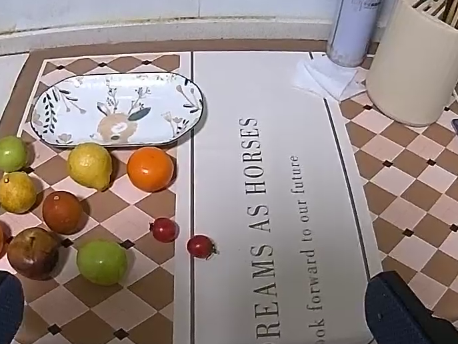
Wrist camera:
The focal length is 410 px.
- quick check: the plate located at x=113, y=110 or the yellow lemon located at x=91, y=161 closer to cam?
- the yellow lemon
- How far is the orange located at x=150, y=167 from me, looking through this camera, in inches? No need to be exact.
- I'd estimate 21 inches.
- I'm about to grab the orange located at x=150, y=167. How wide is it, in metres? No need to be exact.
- roughly 0.06 metres
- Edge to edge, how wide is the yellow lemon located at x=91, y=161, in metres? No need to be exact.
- Approximately 0.06 metres.
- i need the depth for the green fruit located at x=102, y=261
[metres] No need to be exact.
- It's about 0.46 metres away.
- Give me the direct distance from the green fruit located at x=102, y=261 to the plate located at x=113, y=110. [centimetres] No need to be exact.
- Around 27 centimetres.
